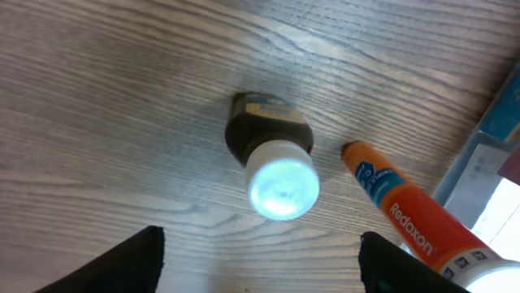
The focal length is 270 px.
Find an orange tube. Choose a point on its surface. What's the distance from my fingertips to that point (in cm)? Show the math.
Where the fingertips would meet: at (258, 240), depth ≈ 9.5 cm
Orange tube: at (437, 237), depth ≈ 12.1 cm
Forward = object depth - fingertip depth = 12.1 - 9.5 = 2.6 cm
Right of the fingertips ≈ 8.3 cm
Down from the fingertips ≈ 0.8 cm
Straight-line distance = √(forward² + right² + down²) = √(2.6² + 8.3² + 0.8²) = 8.7 cm
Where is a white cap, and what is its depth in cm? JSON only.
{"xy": [282, 180], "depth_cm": 10.3}
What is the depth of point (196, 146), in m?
0.21
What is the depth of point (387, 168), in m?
0.17
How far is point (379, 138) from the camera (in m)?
0.22
